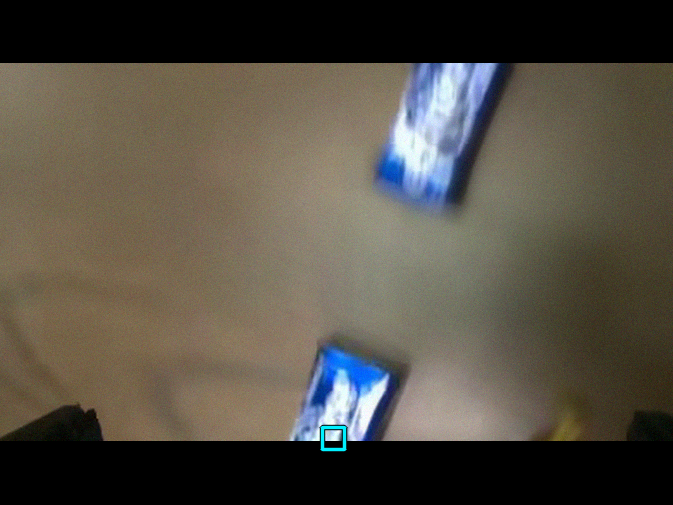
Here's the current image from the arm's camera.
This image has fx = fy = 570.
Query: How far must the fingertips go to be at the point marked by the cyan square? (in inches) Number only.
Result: 6
